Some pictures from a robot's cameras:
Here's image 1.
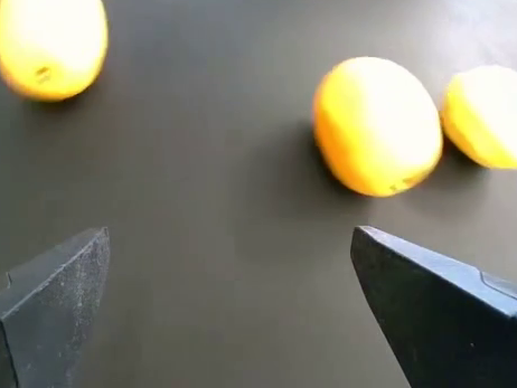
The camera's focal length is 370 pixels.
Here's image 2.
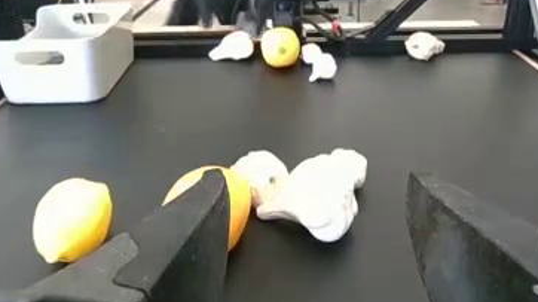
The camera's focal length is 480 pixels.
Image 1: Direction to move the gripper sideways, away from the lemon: left.
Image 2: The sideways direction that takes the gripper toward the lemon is left.
